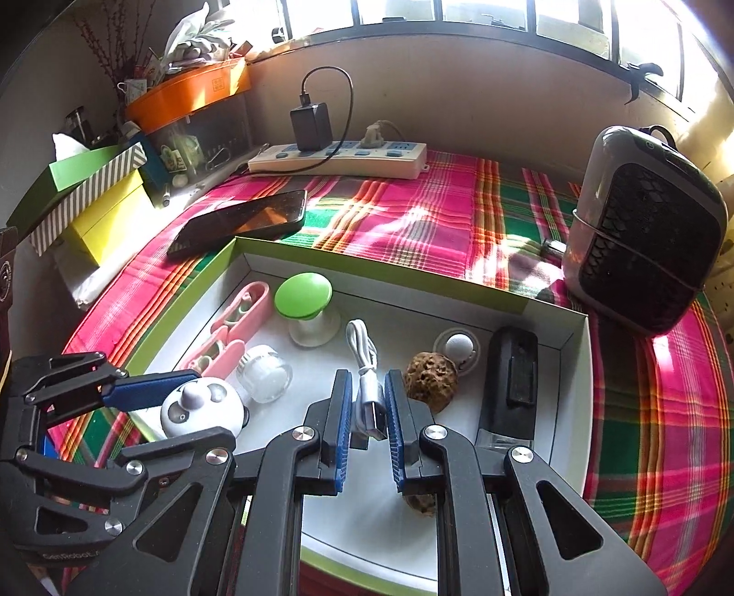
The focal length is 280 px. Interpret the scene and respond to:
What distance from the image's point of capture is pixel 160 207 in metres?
0.376

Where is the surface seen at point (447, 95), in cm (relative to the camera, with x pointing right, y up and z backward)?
(12.6, 32.3, -32.6)

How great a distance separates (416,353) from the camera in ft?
0.516

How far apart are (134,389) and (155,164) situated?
0.557 meters

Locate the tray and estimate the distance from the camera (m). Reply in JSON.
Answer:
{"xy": [569, 349], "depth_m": 0.129}

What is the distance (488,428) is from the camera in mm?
109

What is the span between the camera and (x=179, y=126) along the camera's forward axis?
1.119ft

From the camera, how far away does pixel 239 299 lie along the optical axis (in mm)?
176

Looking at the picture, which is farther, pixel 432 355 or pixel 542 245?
pixel 542 245

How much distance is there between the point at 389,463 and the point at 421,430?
0.181 feet

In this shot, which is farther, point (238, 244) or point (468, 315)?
point (238, 244)

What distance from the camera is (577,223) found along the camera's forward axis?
0.142 meters

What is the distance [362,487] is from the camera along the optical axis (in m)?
0.114

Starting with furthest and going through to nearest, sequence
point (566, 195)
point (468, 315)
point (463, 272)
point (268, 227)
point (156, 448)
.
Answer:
point (566, 195) → point (268, 227) → point (463, 272) → point (468, 315) → point (156, 448)

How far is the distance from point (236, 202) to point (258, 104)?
1.042 feet

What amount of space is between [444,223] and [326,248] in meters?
0.108

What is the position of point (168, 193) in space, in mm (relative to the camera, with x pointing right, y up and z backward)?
(-372, 216, -407)

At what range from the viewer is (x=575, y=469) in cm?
8.0
